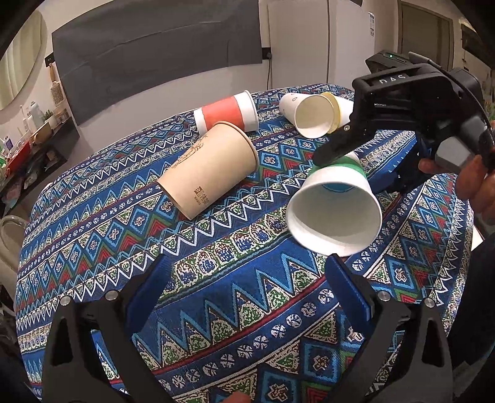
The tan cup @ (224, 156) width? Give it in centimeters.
Something like 5.4 centimeters.
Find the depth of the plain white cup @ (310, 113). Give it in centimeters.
The depth is 26.7 centimeters.
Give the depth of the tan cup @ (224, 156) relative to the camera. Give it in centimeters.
Its depth is about 16.5 centimeters.
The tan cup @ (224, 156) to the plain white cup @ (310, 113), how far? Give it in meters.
It's about 0.186 meters.
